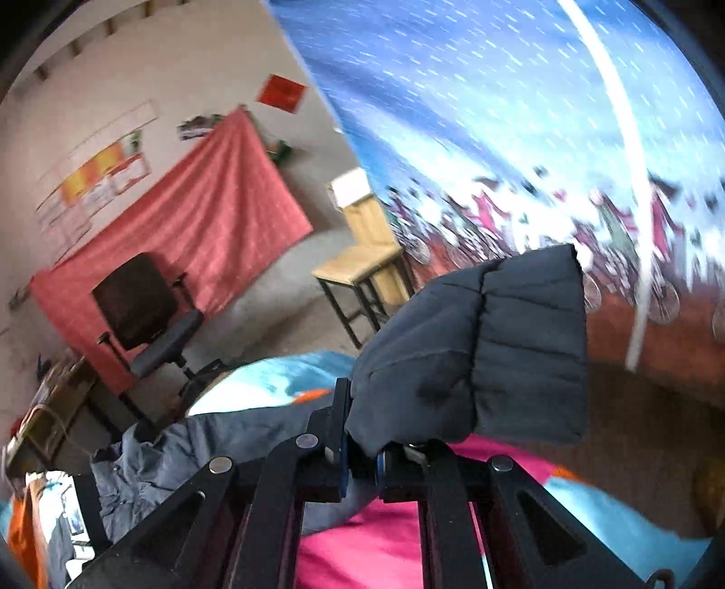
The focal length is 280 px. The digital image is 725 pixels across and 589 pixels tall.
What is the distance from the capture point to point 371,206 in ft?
3.639

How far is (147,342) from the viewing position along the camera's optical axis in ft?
4.188

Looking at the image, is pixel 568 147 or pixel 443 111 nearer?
pixel 568 147

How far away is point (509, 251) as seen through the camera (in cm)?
55.4

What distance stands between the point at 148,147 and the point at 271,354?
161.6 cm

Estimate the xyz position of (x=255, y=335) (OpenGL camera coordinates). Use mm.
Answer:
(-716, -151, -1821)

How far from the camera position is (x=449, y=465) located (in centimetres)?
6.5

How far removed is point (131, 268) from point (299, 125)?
150.3cm

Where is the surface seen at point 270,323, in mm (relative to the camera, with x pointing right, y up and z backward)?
(-620, -65, -1869)

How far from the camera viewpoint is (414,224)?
0.786 metres

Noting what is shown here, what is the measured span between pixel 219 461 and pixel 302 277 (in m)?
1.932

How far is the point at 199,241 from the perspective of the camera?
1.484 metres

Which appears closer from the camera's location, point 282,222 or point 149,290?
point 149,290

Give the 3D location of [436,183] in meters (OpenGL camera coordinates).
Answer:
(0.185, 0.316, -0.608)

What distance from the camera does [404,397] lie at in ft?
0.269

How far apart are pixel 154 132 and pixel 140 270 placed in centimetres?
93.5

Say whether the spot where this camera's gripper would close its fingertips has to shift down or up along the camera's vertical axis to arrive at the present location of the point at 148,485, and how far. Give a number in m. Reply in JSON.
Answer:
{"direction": "down", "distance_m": 0.227}

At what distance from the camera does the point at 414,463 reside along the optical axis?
73 millimetres

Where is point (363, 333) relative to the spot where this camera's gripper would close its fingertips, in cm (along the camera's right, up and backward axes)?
(1.6, -6.1, -125.2)

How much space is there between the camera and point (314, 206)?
1874 mm

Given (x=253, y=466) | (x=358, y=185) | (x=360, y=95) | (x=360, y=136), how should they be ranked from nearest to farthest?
(x=253, y=466)
(x=360, y=95)
(x=360, y=136)
(x=358, y=185)

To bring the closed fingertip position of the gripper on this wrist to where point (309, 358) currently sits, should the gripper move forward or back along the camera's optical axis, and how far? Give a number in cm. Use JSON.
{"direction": "forward", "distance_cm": 38.6}

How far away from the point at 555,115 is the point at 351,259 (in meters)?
0.864

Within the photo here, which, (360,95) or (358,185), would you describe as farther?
(358,185)

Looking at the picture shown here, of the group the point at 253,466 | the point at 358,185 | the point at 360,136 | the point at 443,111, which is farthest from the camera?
the point at 358,185

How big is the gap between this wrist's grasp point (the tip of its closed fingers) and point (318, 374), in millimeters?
343

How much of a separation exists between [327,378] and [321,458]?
38.6 cm
